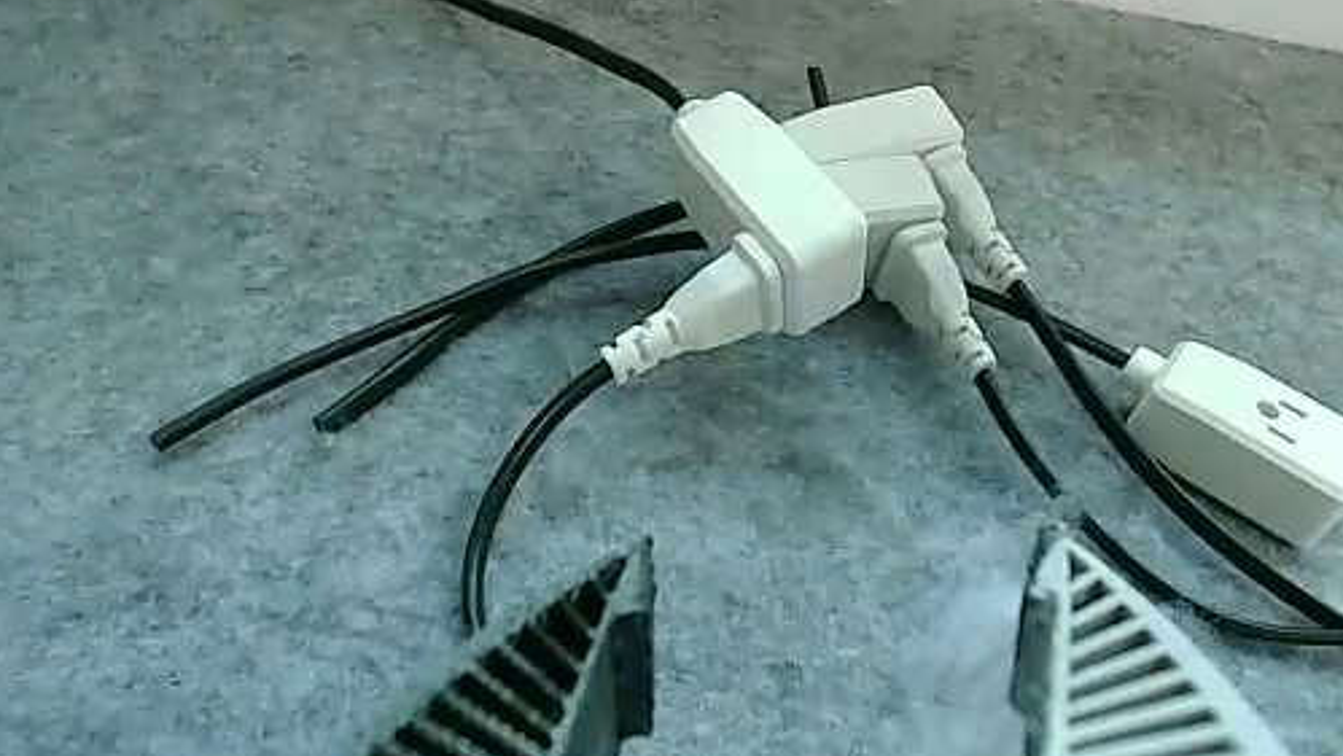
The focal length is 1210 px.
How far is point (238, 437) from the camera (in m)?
0.231
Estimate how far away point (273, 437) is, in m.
0.232
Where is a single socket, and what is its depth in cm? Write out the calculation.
Location: (1247, 437)
Edge pixels: (1203, 493), (1269, 376)
Size in pixels = √((1269 - 1203)² + (493 - 376)²) = 134 px
True size ≈ 3.1 cm
Distance from the camera = focal length · true size / size in pixels = 1210 · 3.1 / 134 = 28.0 cm
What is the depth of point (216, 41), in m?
0.315
